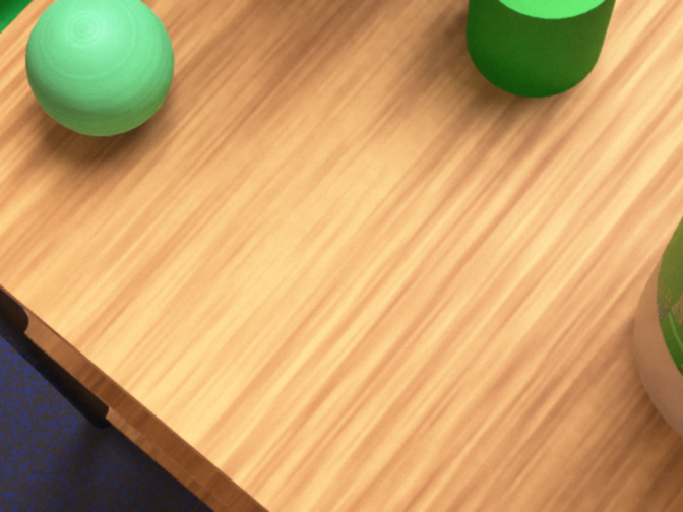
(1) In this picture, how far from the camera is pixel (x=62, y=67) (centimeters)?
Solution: 40.4
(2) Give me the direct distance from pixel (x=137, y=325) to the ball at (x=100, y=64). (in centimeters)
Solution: 7.9
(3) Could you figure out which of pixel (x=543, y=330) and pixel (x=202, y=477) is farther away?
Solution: pixel (x=202, y=477)
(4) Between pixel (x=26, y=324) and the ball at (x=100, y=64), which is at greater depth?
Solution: pixel (x=26, y=324)
